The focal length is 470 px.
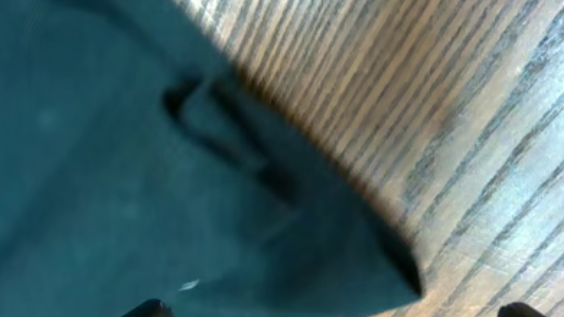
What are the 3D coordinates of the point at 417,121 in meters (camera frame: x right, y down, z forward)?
(0.035, -0.010, 0.119)

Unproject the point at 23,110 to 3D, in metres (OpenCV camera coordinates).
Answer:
(-0.075, -0.014, 0.144)

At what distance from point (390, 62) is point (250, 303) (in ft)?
0.311

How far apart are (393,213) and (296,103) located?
4.3 cm

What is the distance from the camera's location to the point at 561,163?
4.53 inches

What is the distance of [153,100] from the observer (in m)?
0.133

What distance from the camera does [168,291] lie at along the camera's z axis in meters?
0.169

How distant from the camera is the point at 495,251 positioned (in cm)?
13.3

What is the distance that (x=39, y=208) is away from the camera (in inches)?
6.41

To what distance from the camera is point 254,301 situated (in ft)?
0.526

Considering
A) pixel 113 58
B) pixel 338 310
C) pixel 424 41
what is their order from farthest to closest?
pixel 338 310 → pixel 113 58 → pixel 424 41

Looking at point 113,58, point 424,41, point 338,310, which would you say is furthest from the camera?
point 338,310

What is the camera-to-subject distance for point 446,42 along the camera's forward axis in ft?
0.352

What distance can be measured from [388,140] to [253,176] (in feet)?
0.132

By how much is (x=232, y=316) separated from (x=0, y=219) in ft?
0.282

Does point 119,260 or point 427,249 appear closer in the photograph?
point 427,249

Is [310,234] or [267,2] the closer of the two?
[267,2]

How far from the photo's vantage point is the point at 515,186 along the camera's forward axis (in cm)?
12.1

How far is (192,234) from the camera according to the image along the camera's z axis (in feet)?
0.501

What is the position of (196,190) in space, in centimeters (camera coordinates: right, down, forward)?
(-2.5, 1.0, 14.5)

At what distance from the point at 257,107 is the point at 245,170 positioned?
20 mm

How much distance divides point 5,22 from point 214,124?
0.061 meters

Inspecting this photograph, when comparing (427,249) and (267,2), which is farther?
(427,249)
